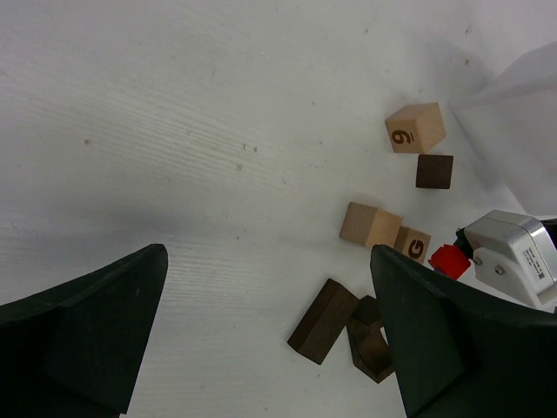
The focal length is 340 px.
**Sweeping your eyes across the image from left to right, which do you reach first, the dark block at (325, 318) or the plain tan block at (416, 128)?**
The dark block

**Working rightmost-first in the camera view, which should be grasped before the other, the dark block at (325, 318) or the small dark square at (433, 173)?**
The small dark square

